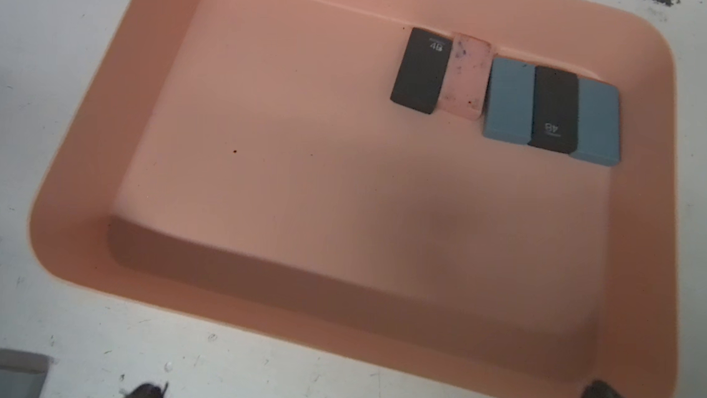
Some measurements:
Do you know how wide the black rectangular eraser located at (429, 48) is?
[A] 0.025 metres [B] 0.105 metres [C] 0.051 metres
A
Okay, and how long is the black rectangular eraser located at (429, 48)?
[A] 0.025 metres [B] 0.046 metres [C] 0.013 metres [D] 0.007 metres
B
